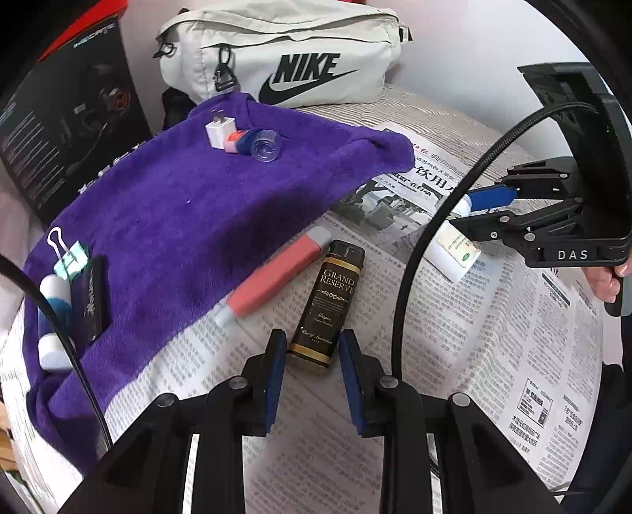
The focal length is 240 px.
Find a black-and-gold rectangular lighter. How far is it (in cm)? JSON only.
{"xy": [330, 302], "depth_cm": 12.8}
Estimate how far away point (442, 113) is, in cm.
31.6
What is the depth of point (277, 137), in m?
0.20
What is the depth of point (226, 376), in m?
0.12
